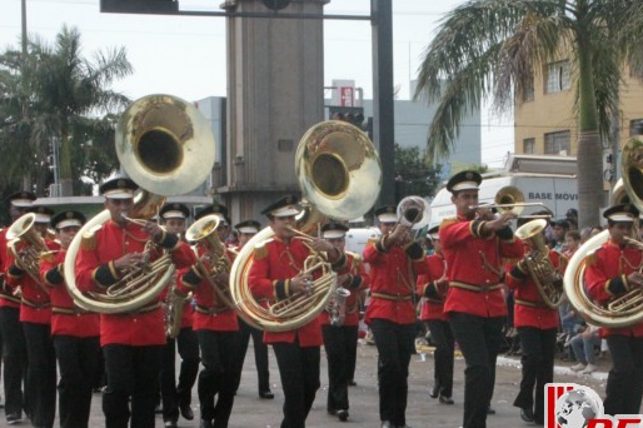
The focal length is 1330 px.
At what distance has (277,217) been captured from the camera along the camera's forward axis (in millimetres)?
9619

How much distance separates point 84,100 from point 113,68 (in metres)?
1.44

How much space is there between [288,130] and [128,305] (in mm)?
32752

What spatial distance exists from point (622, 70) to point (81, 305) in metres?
13.8

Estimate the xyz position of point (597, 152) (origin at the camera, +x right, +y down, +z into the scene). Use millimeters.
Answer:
(4083, -917, 19550)

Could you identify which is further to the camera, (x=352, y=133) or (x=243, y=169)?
(x=243, y=169)

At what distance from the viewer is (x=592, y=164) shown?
1949cm

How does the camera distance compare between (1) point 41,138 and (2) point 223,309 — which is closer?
(2) point 223,309

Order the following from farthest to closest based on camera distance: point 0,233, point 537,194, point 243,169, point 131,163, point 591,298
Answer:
point 243,169 > point 537,194 > point 0,233 > point 591,298 > point 131,163

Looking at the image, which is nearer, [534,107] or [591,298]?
[591,298]

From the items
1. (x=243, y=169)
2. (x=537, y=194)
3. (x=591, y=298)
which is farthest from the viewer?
(x=243, y=169)

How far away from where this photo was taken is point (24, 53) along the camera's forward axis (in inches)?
1748

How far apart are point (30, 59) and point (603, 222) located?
1164 inches

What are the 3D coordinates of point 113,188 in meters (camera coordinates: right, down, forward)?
(-1.41, -0.17, 9.03)

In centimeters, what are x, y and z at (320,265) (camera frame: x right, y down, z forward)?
(0, 37, 948)

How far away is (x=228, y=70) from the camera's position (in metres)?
41.7

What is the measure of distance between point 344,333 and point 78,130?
32.5 metres

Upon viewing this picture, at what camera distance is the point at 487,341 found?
9.76m

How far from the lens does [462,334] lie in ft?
31.7

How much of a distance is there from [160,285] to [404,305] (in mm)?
3239

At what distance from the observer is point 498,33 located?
19.1m

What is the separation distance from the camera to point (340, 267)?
9652mm

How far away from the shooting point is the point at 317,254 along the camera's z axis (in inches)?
377
